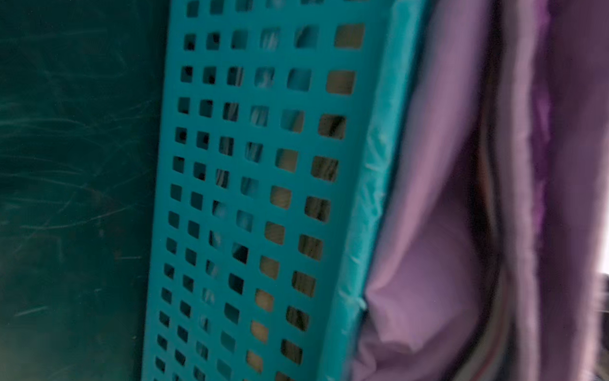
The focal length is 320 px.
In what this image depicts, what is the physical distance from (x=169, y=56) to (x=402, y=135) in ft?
0.31

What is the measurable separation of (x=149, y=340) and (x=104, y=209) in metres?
0.06

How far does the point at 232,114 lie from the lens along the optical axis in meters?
0.10

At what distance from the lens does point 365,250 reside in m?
0.08

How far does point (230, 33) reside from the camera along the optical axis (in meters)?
0.10

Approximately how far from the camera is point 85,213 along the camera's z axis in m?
0.12

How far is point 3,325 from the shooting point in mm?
100

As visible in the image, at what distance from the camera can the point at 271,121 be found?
9.4 cm

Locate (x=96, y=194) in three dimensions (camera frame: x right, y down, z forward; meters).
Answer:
(-0.074, 0.002, 0.117)

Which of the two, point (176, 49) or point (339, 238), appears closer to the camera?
point (339, 238)

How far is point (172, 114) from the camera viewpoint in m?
0.12

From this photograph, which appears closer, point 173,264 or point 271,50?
point 271,50

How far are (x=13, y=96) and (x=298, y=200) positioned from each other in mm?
82

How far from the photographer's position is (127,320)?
143 mm

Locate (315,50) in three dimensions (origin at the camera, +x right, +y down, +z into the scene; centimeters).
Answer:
(0.3, -3.3, 8.3)

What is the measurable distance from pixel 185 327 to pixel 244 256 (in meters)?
0.04
